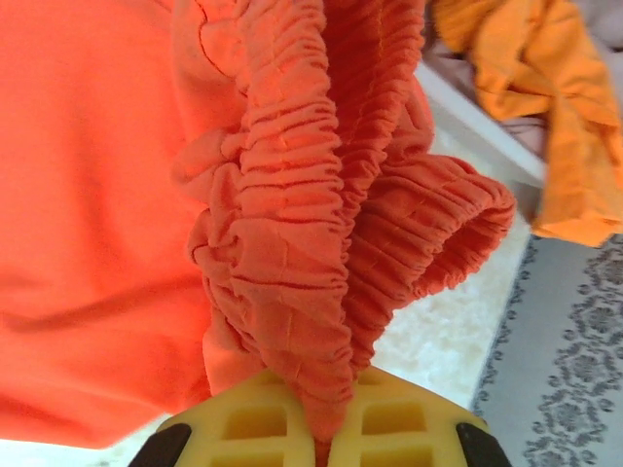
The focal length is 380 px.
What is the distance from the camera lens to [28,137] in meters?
0.219

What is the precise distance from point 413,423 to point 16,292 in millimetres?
252

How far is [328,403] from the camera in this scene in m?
0.065

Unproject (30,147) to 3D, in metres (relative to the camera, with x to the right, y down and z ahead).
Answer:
(-0.164, -0.053, 0.221)

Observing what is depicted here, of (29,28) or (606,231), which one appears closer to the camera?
(29,28)

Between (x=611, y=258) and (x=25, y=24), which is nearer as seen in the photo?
(x=25, y=24)

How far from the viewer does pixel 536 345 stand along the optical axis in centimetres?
48.6

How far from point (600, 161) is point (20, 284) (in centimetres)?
41.0

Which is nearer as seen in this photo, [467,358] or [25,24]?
[25,24]

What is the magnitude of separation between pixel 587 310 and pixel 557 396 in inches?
4.29

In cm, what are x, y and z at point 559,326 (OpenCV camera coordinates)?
(30.9, 11.1, 47.4)

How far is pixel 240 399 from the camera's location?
72 mm

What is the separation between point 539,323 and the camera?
49.1 cm

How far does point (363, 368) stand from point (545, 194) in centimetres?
29.6

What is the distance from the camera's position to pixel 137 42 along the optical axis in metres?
0.233

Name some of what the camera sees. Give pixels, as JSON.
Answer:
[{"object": "gathered waistband", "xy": [292, 224]}]

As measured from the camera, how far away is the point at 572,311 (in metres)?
0.467

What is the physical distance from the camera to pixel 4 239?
222mm
